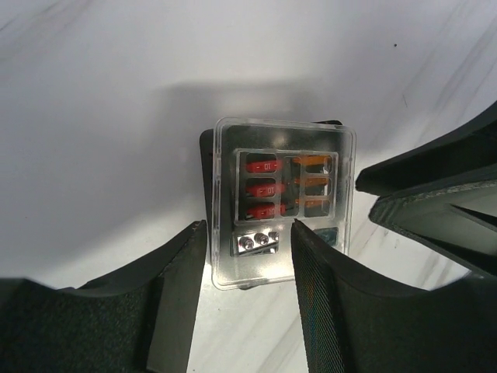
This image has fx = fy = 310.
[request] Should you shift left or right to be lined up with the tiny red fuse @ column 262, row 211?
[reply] right
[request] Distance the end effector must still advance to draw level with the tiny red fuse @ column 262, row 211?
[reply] about 1.0 centimetres
